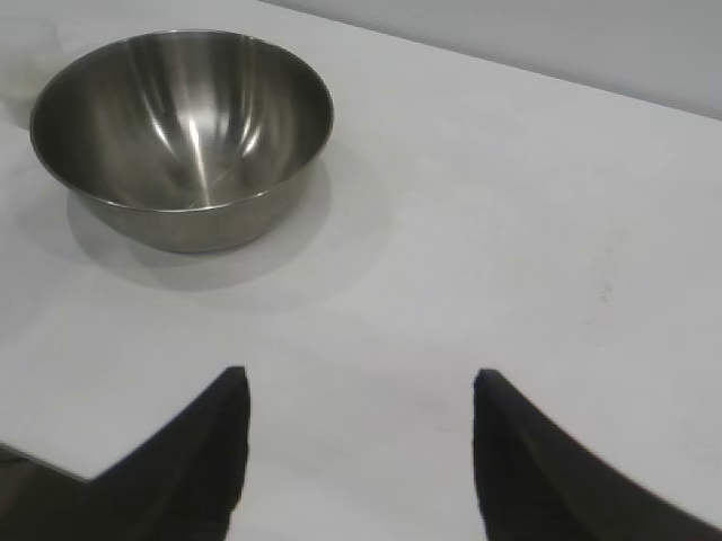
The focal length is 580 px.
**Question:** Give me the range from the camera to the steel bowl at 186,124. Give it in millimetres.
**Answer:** 532 millimetres.

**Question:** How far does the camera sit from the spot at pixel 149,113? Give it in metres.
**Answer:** 0.51 metres.

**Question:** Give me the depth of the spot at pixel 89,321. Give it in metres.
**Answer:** 0.42 metres.

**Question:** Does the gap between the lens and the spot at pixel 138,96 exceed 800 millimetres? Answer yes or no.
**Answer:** No.

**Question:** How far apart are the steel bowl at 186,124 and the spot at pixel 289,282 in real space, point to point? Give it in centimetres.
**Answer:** 19 centimetres.

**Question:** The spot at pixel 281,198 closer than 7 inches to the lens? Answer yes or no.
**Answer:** No.

